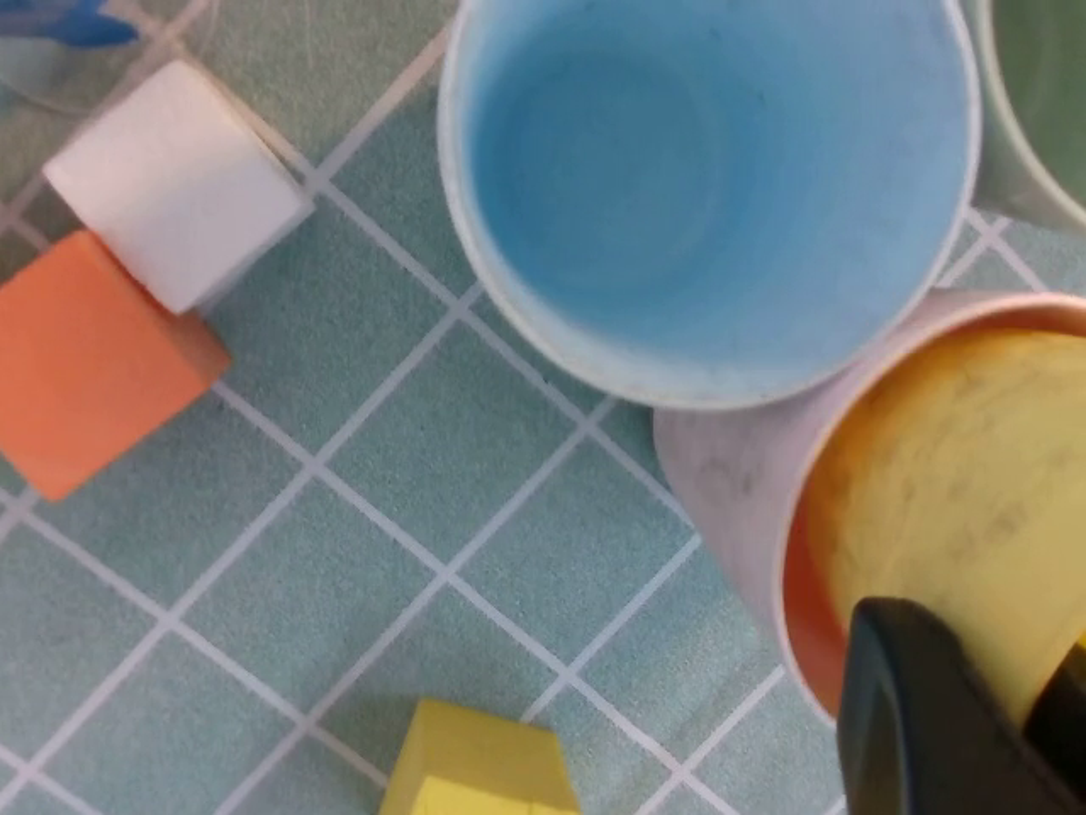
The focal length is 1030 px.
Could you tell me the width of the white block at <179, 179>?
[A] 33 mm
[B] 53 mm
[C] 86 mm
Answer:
[A]
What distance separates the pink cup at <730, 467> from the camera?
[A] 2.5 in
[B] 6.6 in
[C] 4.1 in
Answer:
[B]
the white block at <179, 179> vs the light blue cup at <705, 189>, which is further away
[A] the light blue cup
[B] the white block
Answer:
[A]
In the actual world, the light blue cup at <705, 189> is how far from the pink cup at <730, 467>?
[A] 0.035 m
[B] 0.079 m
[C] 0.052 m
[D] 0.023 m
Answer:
[B]
